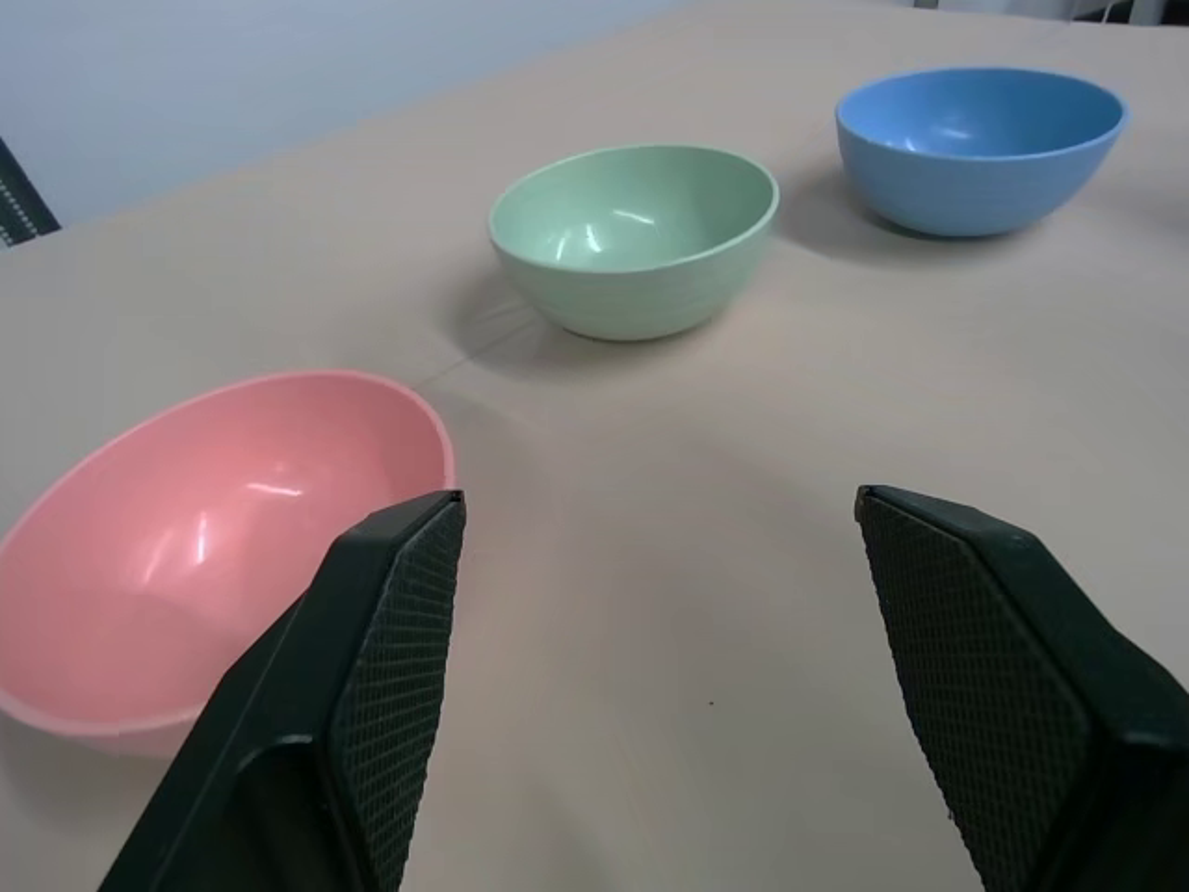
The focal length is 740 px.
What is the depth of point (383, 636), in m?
0.07
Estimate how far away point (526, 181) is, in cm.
36.4
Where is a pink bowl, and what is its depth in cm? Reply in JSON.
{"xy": [205, 539], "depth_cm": 25.8}
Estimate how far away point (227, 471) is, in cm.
27.0
